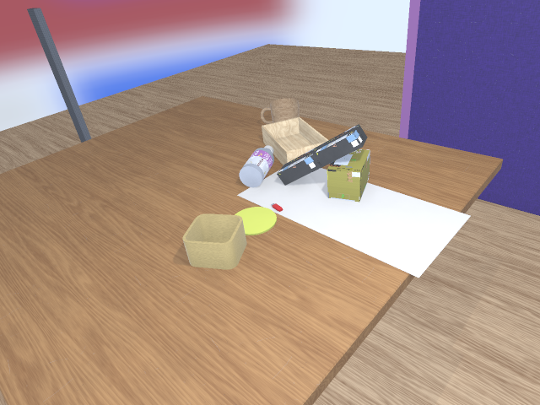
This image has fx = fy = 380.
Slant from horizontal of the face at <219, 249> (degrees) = 89
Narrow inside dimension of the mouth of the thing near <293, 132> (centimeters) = 11.1
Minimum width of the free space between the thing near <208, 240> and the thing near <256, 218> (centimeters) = 1.3
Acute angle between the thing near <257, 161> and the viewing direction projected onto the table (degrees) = 21
